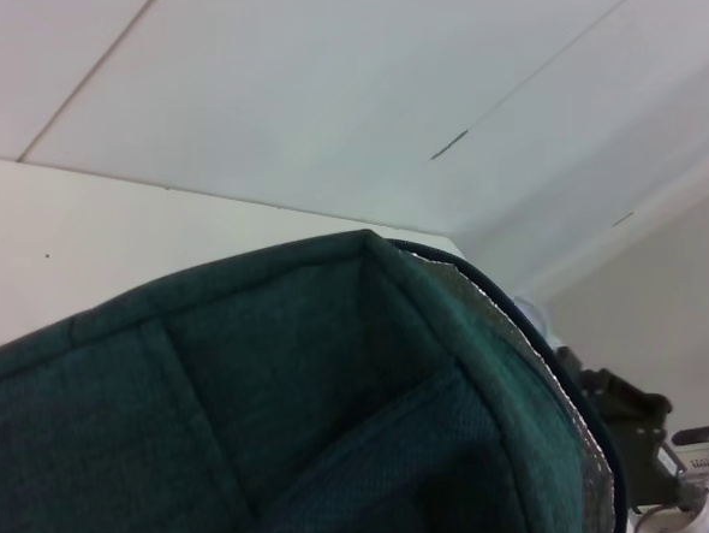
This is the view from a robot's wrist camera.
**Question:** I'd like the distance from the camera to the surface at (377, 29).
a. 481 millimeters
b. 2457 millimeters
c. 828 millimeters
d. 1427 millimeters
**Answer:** a

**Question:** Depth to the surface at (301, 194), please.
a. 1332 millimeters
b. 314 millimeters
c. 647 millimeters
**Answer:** c

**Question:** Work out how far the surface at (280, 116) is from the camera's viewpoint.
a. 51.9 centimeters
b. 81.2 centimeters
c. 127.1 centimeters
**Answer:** a

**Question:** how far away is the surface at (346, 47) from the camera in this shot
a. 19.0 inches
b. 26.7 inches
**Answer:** a

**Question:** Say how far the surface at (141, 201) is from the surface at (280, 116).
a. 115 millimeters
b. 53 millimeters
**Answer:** a

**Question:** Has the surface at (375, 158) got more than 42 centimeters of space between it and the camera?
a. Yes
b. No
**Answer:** a

